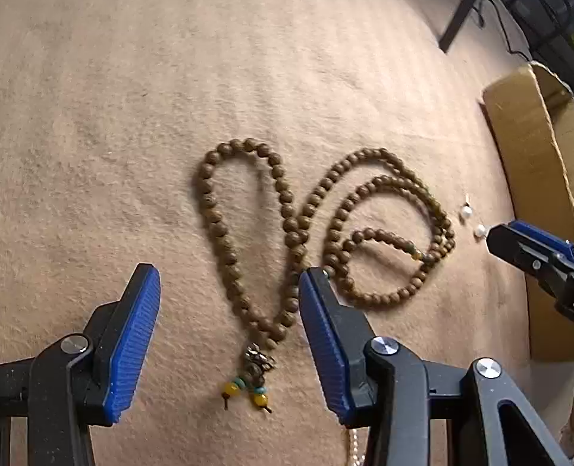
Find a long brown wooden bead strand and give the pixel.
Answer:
(285, 223)

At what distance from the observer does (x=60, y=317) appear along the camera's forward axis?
0.116 m

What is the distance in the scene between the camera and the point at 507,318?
0.249 metres

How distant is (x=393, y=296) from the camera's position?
18.4cm

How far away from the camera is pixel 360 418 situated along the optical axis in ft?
0.224

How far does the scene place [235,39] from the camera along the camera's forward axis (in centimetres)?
17.9

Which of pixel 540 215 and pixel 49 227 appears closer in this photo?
pixel 49 227

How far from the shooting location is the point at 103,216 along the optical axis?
0.131 metres

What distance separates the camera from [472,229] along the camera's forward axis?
0.242m

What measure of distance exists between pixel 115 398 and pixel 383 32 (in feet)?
0.934

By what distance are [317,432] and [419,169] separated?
0.166 metres

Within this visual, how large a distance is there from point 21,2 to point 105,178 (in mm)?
112

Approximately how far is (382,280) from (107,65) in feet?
0.572

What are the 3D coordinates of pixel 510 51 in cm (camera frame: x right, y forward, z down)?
(32.8, 40.0, -23.4)

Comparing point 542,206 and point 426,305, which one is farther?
point 542,206

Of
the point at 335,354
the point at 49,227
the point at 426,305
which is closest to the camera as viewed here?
the point at 335,354

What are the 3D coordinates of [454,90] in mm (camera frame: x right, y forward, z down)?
(151, 279, -117)

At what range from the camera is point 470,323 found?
0.223 meters
